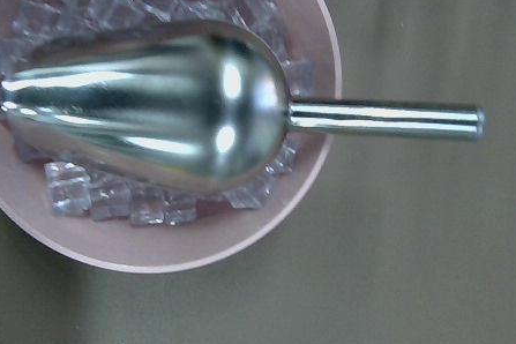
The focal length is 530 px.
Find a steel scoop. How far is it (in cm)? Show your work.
Pixel: (180, 105)
Endpoints: (227, 23), (252, 174)
Size in the image = √((252 - 227)² + (174 - 23)²) = 153 px
Real size ≈ 7.9 cm
Depth = focal length × real size / size in the image = 530 × 7.9 / 153 = 27.4 cm
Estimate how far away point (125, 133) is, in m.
0.270
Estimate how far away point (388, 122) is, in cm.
26.6
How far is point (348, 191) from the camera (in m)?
0.390
